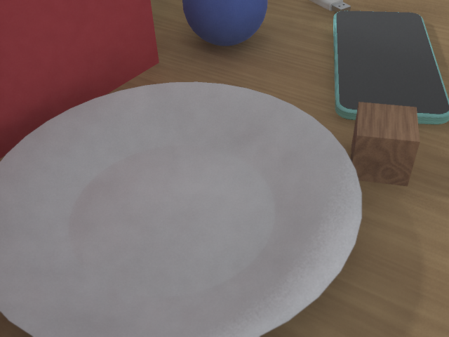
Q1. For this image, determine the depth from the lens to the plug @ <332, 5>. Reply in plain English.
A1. The plug @ <332, 5> sits 44.9 cm from the camera.

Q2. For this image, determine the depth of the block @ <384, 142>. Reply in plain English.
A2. The block @ <384, 142> sits 26.7 cm from the camera.

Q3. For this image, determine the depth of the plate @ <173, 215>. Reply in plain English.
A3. The plate @ <173, 215> sits 26.8 cm from the camera.

